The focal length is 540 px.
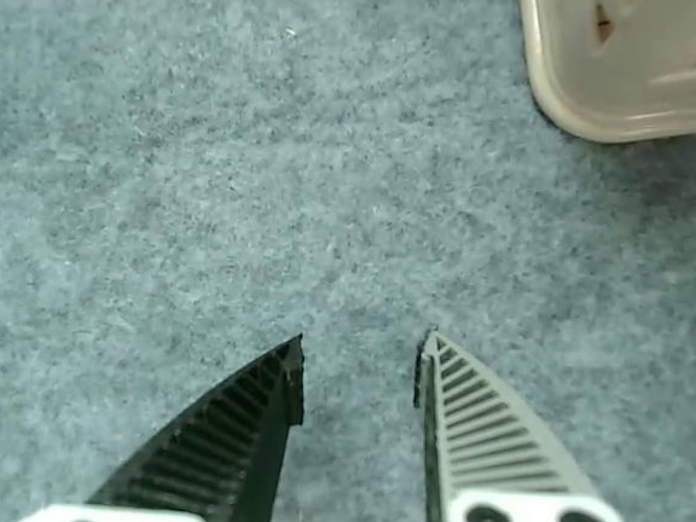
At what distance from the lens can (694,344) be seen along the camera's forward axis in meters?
0.119

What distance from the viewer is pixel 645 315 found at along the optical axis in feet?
0.395

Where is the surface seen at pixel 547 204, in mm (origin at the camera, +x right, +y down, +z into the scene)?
(45, -13, 125)

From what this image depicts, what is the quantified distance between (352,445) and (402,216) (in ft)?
0.177

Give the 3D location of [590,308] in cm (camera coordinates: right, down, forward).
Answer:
(5.3, 1.1, 12.2)

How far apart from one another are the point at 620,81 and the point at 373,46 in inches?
2.16

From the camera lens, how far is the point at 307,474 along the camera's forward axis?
0.124 m

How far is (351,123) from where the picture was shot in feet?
0.431

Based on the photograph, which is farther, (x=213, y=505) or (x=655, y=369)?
(x=655, y=369)

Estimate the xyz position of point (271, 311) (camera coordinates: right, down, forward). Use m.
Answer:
(-0.018, 0.012, 0.129)

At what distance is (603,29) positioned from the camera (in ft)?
0.329

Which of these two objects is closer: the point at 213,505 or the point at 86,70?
the point at 213,505

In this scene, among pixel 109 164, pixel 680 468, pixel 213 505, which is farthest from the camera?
pixel 109 164

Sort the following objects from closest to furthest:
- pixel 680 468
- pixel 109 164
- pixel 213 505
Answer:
pixel 213 505 → pixel 680 468 → pixel 109 164

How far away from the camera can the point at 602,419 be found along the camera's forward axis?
0.119 metres

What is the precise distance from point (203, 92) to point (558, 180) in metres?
0.087

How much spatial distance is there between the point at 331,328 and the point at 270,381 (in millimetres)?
25

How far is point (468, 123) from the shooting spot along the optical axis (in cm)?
12.8

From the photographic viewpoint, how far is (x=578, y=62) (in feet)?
0.366

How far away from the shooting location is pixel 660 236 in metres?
0.121

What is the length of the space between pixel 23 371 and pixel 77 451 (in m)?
0.025

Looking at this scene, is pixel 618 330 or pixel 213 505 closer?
pixel 213 505

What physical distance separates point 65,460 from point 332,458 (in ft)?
0.218
